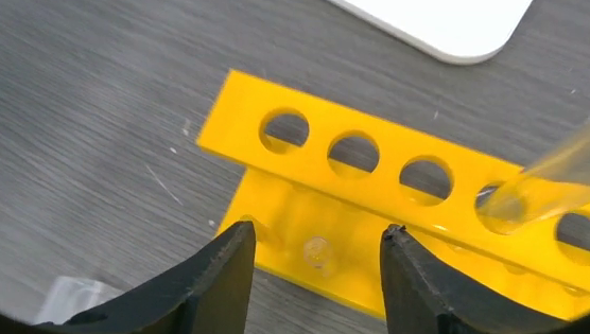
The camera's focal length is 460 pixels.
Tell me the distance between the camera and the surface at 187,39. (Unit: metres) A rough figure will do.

About 0.33 m.

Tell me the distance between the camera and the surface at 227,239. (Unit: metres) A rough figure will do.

About 0.13 m.

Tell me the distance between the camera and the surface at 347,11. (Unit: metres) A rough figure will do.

About 0.32 m.

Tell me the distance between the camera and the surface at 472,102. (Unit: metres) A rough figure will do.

About 0.29 m.

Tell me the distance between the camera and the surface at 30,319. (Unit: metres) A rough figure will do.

About 0.28 m.

